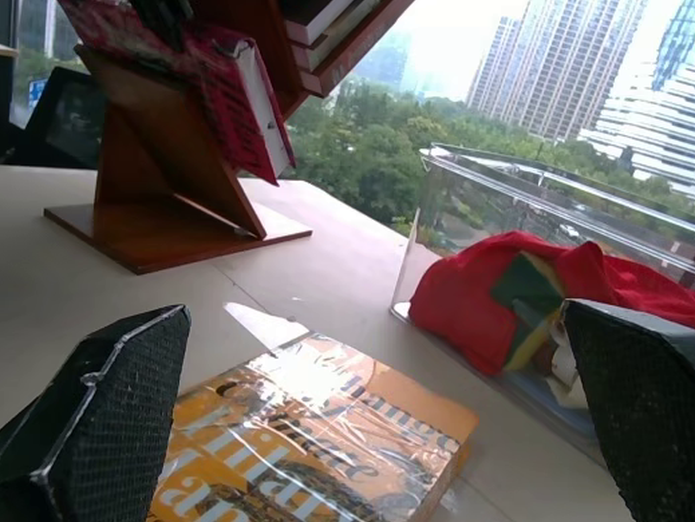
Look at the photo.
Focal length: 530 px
1. Figure out whether the spot at pixel x=279, y=503 or the spot at pixel x=350, y=3 is nearer the camera. Answer in JSON.
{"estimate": "spot at pixel x=279, y=503"}
2. depth from camera for the spot at pixel x=488, y=186
Give it in centimetres. Answer in JSON.
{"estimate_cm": 42.7}
3. What is the depth value of the spot at pixel x=119, y=157 in centimetres? Answer in JSON.
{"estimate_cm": 55.5}
4. how far away is the spot at pixel x=279, y=503 from the spot at pixel x=350, y=3
Give it in centimetres. Answer in JSON.
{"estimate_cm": 44.1}
5. What is the depth value of the spot at pixel x=455, y=513 in centimetres? Answer in JSON.
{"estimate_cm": 28.5}
6. what is distance between the spot at pixel x=455, y=513 and the spot at pixel x=488, y=186
Give it in centimetres. Answer in JSON.
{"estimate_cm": 24.8}
7. Give the depth of the spot at pixel x=611, y=234 relative to the camera. Give it in centimetres. Answer in JSON.
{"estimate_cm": 35.8}
